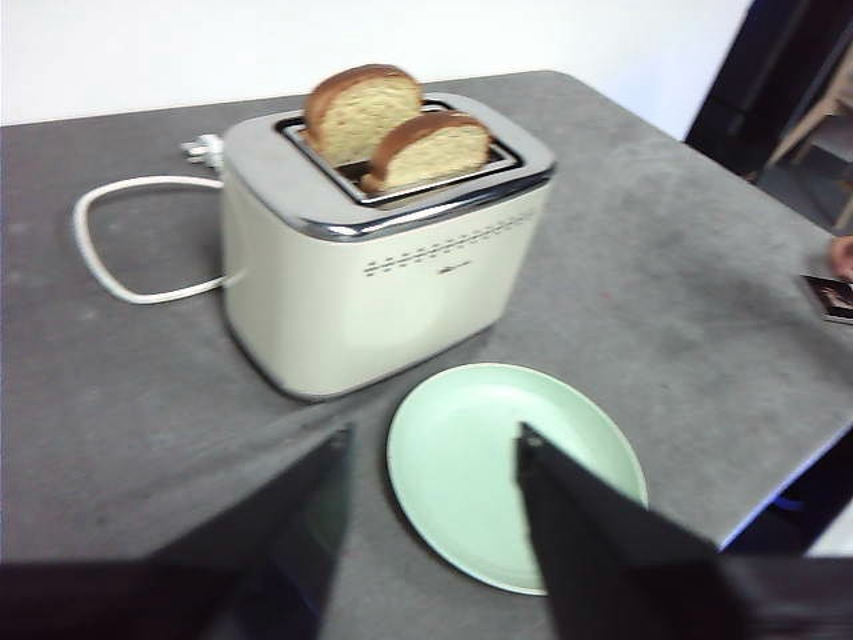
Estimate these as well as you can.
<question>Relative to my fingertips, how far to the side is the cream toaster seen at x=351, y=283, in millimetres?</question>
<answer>56 mm to the left</answer>
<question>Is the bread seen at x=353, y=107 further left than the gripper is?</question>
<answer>Yes</answer>
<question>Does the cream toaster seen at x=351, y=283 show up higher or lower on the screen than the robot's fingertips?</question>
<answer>Higher</answer>
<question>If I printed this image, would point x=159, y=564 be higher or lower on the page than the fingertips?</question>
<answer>Lower</answer>
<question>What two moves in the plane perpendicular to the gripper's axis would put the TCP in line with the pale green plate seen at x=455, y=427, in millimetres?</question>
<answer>15 mm to the right, then 183 mm down</answer>
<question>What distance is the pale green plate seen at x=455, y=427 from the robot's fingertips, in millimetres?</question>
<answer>367 mm</answer>
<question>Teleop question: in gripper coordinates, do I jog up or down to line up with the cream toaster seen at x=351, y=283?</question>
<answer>Down</answer>
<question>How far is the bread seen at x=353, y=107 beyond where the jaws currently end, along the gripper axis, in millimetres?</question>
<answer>350 mm</answer>
